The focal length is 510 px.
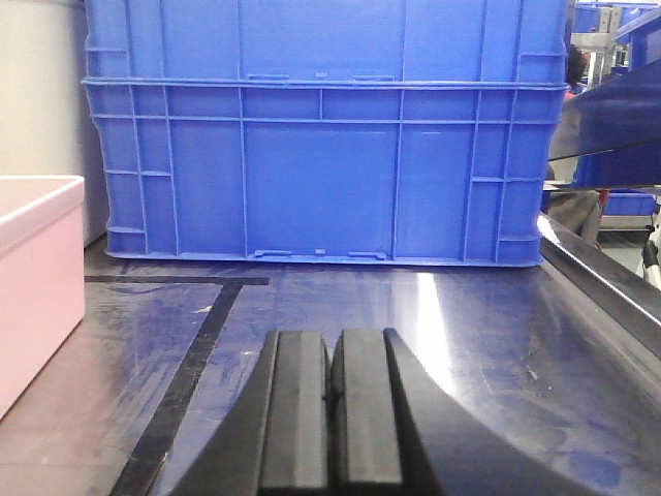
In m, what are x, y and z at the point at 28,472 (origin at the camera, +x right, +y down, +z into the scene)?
(-0.136, 0.110, 0.233)

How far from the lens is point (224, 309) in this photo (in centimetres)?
39.1

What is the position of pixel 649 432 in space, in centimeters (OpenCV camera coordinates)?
(17.1, 10.8, 27.4)

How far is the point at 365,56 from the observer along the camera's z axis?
44.2 cm

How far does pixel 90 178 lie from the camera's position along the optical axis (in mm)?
503

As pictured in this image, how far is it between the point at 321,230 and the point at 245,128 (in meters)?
0.116

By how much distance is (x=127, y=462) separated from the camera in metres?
0.239

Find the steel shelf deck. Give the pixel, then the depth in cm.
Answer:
(465,331), 37.2 cm

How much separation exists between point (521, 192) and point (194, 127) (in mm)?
302

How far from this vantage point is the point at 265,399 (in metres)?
0.086

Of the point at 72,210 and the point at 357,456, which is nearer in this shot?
the point at 357,456

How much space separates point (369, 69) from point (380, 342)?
14.91 inches

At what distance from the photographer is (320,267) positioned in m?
0.482

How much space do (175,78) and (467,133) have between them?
0.262 metres

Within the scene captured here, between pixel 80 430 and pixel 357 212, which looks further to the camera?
pixel 357 212

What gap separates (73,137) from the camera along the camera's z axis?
0.480 m

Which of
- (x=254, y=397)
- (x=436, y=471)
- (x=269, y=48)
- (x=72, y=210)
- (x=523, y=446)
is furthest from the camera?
(x=269, y=48)

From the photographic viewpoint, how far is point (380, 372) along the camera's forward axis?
9.4 cm
